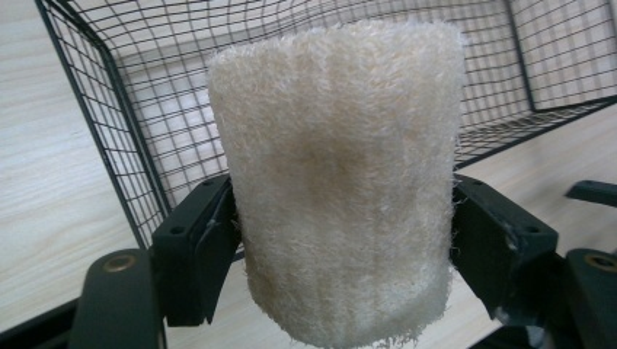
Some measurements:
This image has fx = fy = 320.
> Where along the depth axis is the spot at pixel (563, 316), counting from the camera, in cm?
~6 cm
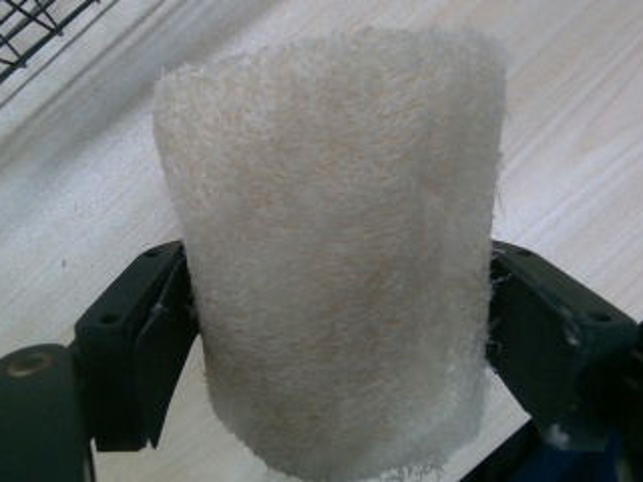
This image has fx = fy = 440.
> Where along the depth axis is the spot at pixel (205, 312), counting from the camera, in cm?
~8 cm
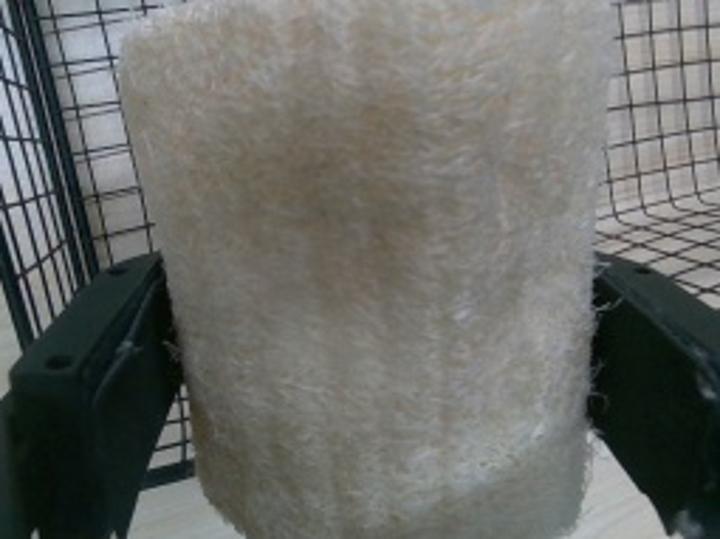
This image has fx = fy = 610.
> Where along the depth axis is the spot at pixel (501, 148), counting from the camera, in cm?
~6 cm
